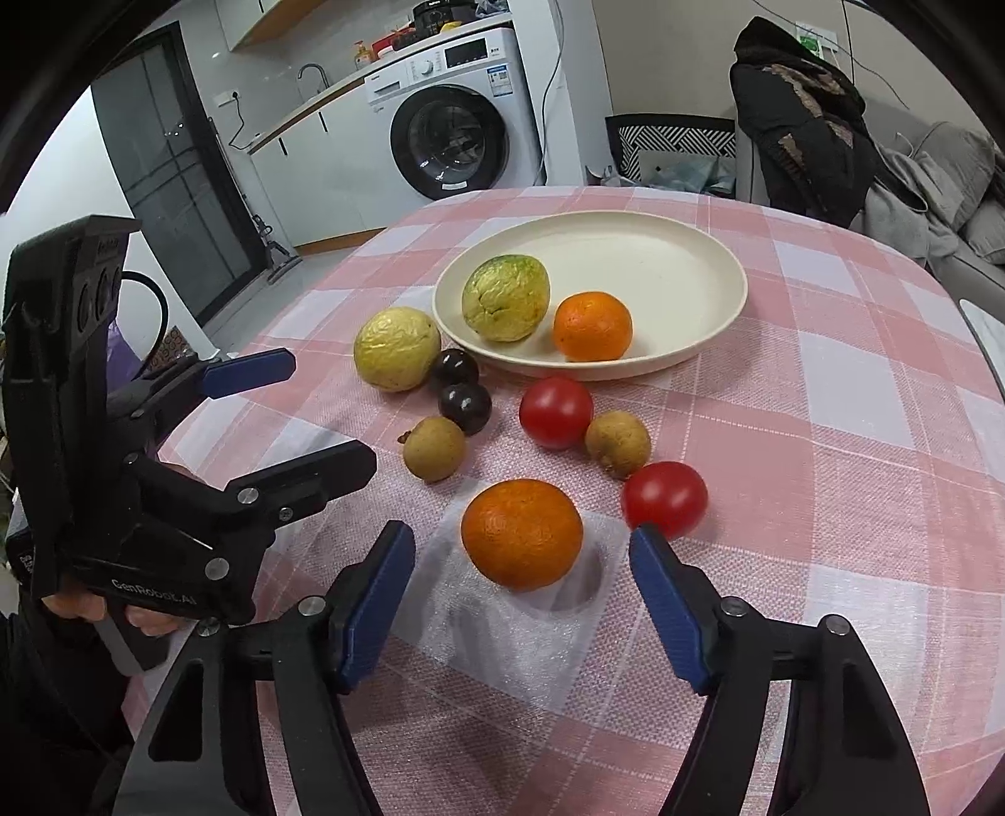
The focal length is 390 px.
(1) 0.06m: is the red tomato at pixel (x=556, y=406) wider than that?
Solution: No.
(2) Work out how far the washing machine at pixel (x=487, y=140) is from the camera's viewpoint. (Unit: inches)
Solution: Around 38.0in.
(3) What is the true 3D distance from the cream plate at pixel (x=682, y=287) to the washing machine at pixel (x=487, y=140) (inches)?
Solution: Around 45.1in.
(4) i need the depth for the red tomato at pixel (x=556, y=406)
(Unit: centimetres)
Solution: Around 15.2cm.
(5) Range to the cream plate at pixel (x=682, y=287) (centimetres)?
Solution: Around 22.3cm.
